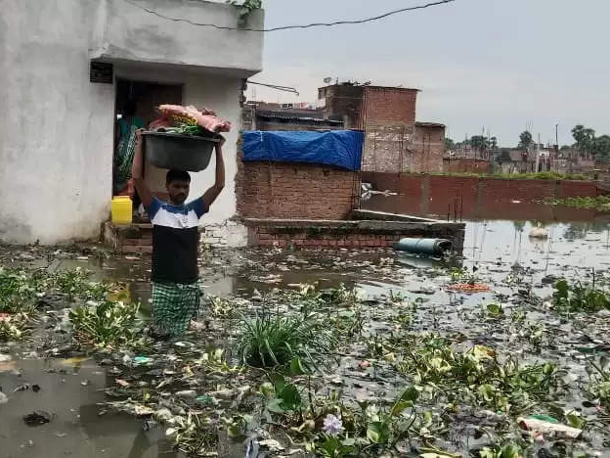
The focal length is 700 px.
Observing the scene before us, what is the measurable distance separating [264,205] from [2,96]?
4.98 metres

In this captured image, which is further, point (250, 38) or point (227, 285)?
point (250, 38)

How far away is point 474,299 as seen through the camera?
25.5ft

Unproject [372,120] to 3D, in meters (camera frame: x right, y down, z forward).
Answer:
(3.97, -6.38, 42.06)

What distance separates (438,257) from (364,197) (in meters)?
21.1

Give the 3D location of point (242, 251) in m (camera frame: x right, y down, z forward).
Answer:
(-0.97, 0.36, 10.87)

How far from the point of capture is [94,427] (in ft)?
11.5

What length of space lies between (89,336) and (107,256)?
465cm

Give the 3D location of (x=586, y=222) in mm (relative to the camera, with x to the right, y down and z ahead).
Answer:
(8435, -193, 22046)

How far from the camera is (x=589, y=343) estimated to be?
19.5 feet

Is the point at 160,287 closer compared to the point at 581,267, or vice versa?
the point at 160,287

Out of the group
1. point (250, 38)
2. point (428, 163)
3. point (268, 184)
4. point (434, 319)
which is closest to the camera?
point (434, 319)

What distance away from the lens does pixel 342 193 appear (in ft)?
45.5

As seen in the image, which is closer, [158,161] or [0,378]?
[0,378]

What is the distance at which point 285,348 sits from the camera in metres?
4.63

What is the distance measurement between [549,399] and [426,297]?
351cm

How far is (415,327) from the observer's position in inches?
243

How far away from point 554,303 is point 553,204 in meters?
27.4

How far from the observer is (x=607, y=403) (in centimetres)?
409

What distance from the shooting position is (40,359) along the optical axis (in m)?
4.59

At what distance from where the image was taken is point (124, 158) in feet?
38.6

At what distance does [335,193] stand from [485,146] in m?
62.0

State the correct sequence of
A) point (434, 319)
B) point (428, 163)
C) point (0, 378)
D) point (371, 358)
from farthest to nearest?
1. point (428, 163)
2. point (434, 319)
3. point (371, 358)
4. point (0, 378)
